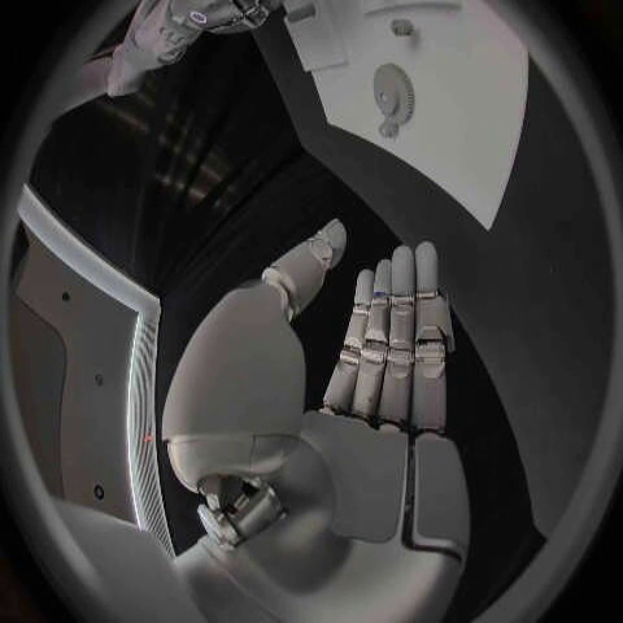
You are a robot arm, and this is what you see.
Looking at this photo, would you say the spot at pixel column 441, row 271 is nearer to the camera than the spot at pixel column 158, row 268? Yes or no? Yes
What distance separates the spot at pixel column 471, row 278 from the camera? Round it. About 19 centimetres
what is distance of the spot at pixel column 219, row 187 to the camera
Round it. About 124 centimetres
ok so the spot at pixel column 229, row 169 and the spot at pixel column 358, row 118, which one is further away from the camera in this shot The spot at pixel column 229, row 169
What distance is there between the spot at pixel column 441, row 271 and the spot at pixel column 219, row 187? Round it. About 164 centimetres
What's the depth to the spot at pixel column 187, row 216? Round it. About 123 centimetres
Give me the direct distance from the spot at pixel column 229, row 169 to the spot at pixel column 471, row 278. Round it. About 162 centimetres
